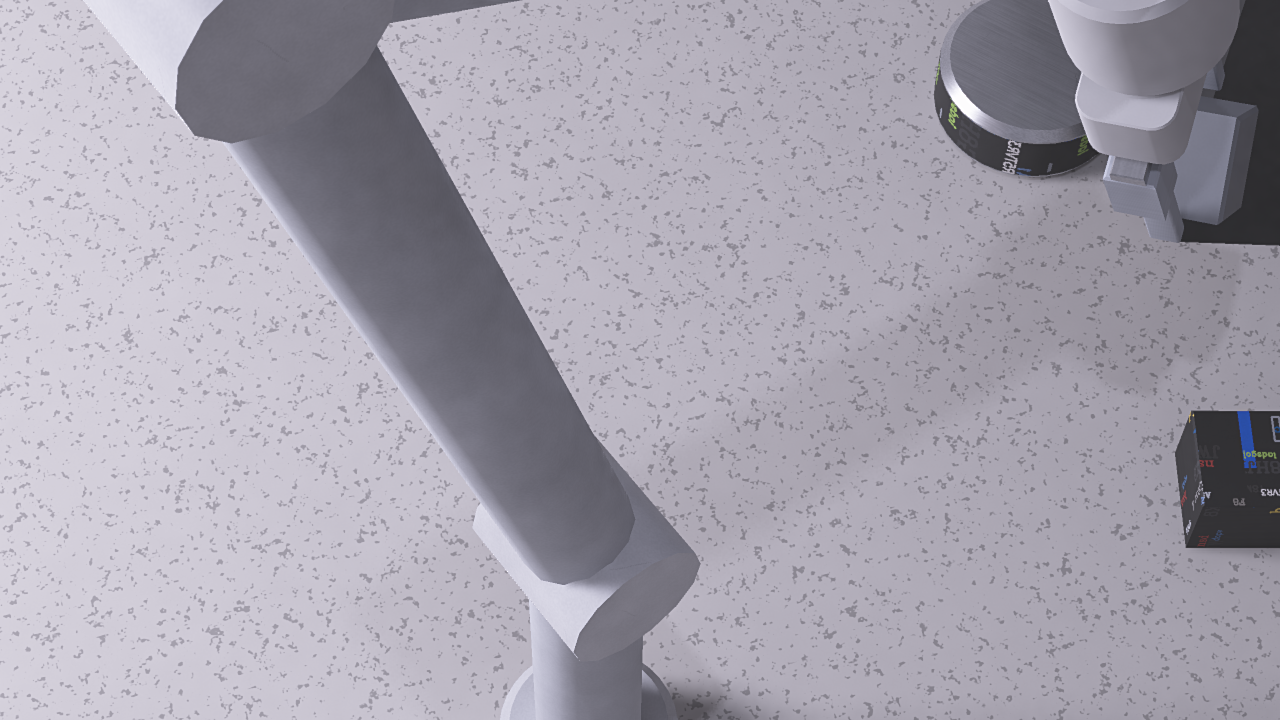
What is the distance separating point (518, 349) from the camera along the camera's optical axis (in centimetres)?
73.6

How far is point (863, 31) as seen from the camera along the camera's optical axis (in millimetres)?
1268

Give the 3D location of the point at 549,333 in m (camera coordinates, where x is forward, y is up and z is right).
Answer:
(1.183, 0.012, -0.040)

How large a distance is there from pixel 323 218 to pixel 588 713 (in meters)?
0.403

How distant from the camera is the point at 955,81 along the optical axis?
1211mm

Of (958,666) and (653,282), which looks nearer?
(958,666)

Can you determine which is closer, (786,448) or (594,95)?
(786,448)

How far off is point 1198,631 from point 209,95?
2.220 feet

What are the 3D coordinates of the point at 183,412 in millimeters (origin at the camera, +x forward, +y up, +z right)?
(1161, -23, -196)

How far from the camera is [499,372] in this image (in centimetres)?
73.2

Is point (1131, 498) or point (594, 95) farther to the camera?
point (594, 95)

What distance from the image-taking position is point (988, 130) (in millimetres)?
1203

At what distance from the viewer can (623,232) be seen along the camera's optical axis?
1.210 meters

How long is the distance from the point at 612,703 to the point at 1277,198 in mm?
396

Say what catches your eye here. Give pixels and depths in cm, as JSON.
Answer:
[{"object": "can", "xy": [1011, 90], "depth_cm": 120.8}]

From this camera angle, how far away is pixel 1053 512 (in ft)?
3.744

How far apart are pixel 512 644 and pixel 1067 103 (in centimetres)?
34.9

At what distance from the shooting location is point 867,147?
1.235m
